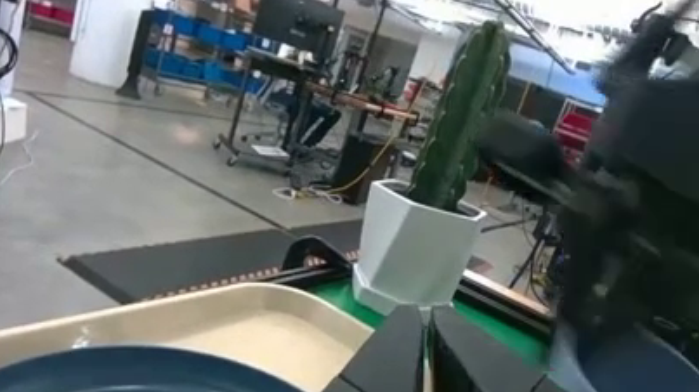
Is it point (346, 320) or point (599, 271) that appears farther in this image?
point (346, 320)

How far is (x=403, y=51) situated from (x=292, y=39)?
1.205 meters

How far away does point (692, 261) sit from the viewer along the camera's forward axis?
23.6cm

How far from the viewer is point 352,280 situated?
0.710 metres

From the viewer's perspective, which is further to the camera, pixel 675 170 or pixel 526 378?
pixel 675 170

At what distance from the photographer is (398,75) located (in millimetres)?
5817

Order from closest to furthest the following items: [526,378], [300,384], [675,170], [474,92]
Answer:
[526,378] → [675,170] → [300,384] → [474,92]

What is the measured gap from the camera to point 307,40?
17.441ft

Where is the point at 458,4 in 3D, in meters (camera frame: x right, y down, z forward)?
(1.146, -1.991, 5.928)

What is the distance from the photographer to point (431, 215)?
637 mm

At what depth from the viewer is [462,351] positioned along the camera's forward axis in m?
0.081

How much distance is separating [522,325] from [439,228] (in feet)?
0.843

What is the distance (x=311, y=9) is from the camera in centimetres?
526.7

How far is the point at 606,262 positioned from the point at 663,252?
0.024 m

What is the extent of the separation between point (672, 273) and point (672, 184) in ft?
0.131

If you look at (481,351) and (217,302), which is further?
(217,302)

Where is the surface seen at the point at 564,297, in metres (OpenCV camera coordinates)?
(0.099, 0.047, 0.252)

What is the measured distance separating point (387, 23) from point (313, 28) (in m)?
0.952

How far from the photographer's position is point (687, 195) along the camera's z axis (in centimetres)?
23.1

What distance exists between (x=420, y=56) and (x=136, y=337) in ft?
18.726

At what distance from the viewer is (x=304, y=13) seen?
17.273ft

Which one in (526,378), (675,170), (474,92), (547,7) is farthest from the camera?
(547,7)

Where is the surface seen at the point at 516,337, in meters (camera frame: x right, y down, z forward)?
(0.228, 0.193, 0.747)
